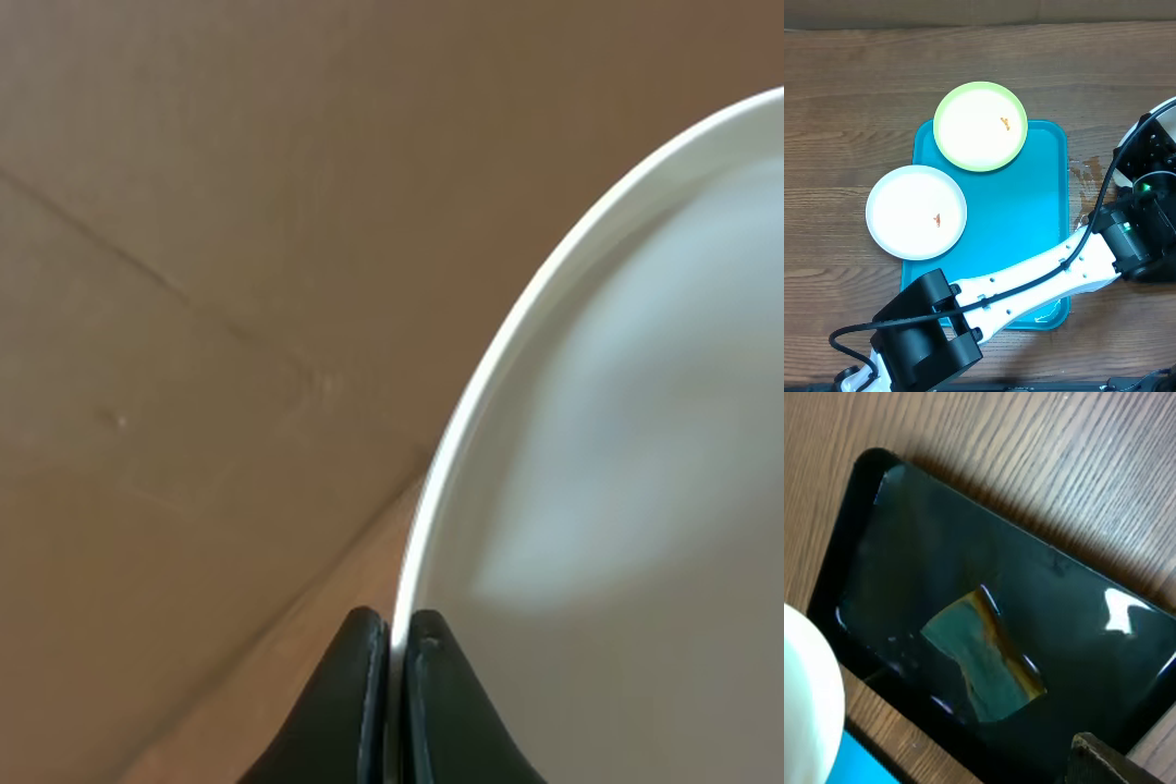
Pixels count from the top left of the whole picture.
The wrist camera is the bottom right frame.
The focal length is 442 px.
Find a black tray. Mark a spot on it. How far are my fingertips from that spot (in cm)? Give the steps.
Where the fingertips would meet: pixel (916, 756), depth ~ 9.5 cm
Black tray: pixel (1099, 665), depth ~ 30.6 cm
Forward = object depth - fingertip depth = 30.6 - 9.5 = 21.1 cm
Right of the fingertips ~ 12.7 cm
Down from the fingertips ~ 1.4 cm
Total distance = sqrt(forward**2 + right**2 + down**2) = sqrt(21.1**2 + 12.7**2 + 1.4**2) = 24.7 cm
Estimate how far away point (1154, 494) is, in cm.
26.9
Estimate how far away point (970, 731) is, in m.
0.375
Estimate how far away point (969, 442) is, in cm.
32.6
